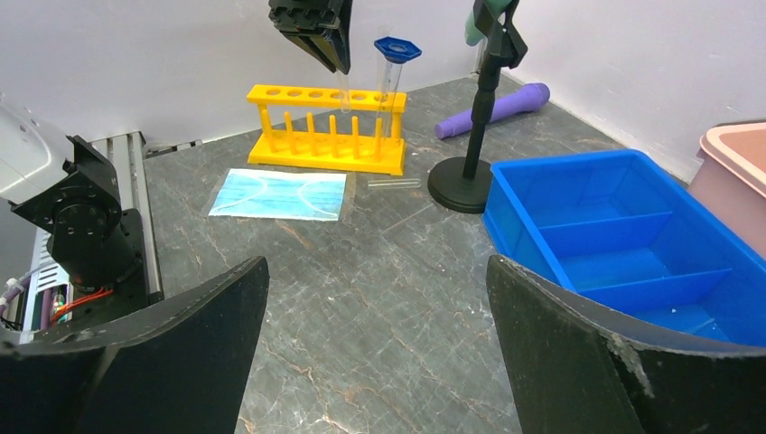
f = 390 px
Is the clamp stand seen at <461, 175> within reach for the gripper fingertips if they can only go 20 inches in a straight line?
A) Yes
B) No
-> A) Yes
With the gripper held still, toward which side of the image should the yellow rack seen at <355, 153> be moved to come in line with it?
A) right
B) left
-> A) right
